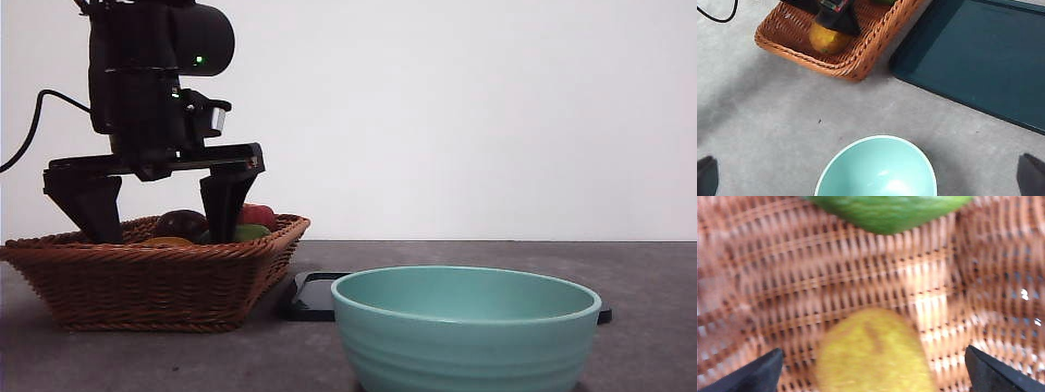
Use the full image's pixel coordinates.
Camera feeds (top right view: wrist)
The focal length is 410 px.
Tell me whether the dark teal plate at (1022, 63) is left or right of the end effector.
right
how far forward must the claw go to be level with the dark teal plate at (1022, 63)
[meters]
approximately 0.336 m
